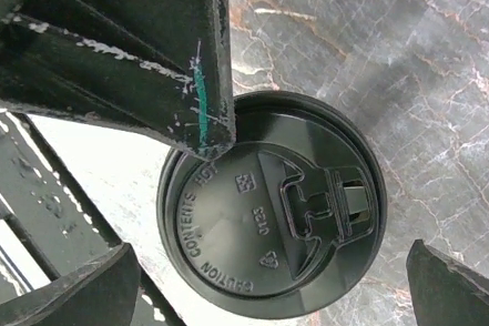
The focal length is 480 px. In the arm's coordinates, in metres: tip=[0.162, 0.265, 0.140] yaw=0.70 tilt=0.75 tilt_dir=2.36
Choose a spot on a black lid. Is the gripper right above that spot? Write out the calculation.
Black lid: pixel (274, 211)
Going straight down, the gripper lands at: (279, 235)
Offset right in the picture: about -0.001 m
Offset up in the picture: about 0.009 m
Picture right, in the arm's axes = (cos(yaw), sin(yaw)) = (cos(0.70), sin(0.70)) = (0.765, 0.644)
Picture up, in the arm's axes = (-sin(yaw), cos(yaw)) = (-0.644, 0.765)
Move = offset right * picture right + offset up * picture up = -0.001 * (0.765, 0.644) + 0.009 * (-0.644, 0.765) = (-0.007, 0.006) m
New position = tip + move = (0.162, 0.265) + (-0.007, 0.006) = (0.155, 0.271) m
Distance to move = sqrt((-0.007)^2 + 0.006^2) = 0.009 m
Lined up (within 0.02 m)? 0.009 < 0.02, so yes
